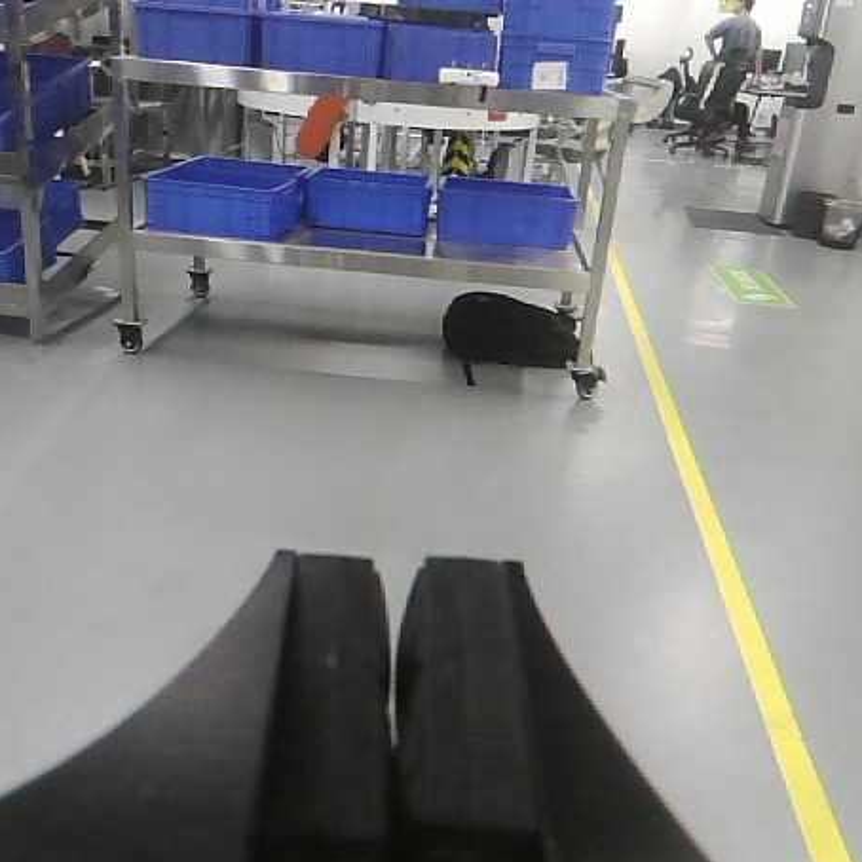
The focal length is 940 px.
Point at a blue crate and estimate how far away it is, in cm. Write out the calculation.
Pixel: (511, 213)
Endpoints: (438, 208), (574, 217)
Apparent size = √((574 − 438)² + (217 − 208)²) = 136 px
Real size ≈ 39.0 cm
Distance from the camera = focal length × real size ÷ apparent size = 940 × 39.0 ÷ 136 = 269.6 cm
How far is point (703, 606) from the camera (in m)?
1.80
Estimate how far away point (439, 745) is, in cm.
7.9
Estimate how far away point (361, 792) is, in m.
0.08
